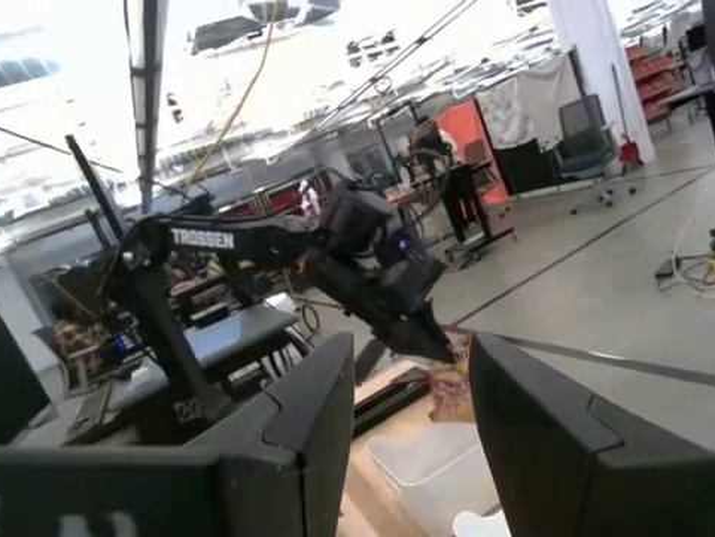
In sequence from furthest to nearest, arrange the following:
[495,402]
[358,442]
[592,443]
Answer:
[358,442] > [495,402] > [592,443]

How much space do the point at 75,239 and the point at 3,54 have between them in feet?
6.91

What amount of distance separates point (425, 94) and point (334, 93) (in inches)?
41.75

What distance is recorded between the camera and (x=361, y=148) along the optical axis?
18.231 feet

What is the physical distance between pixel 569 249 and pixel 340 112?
9.495ft

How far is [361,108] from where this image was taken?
5471 millimetres

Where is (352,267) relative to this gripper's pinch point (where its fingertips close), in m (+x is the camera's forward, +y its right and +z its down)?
(0.463, -0.019, -0.020)

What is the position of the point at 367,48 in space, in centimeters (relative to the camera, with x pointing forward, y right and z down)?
(534.3, 11.0, -242.5)

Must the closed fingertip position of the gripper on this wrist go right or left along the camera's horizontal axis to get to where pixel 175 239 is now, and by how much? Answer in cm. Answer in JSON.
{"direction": "left", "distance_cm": 25.5}

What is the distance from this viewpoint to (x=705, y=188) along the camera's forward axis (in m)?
4.13

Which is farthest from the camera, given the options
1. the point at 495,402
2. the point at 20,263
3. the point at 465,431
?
the point at 20,263

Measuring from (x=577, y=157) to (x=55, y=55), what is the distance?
4.83 meters

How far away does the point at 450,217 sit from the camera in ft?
17.94

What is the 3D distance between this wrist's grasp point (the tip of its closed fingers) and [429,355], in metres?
0.48

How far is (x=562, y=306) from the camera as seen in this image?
307.7 cm

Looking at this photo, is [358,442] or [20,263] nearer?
[358,442]

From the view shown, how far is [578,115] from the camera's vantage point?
515.1 cm

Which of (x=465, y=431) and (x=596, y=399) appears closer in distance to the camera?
(x=596, y=399)

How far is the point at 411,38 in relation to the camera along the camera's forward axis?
211.68 inches

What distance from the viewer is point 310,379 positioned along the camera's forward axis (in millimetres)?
80

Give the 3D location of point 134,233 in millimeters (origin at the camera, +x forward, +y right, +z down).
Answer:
(656, -299, -47)

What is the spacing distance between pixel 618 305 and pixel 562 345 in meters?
0.48

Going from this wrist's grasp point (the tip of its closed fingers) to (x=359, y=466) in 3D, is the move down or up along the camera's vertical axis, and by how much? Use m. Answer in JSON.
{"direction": "down", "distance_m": 0.277}

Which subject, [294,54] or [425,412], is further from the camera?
[294,54]

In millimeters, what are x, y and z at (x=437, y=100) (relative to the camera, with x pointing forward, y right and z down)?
(5590, 926, -1940)

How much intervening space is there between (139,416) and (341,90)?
4829 mm

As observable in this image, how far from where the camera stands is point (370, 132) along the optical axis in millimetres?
5557
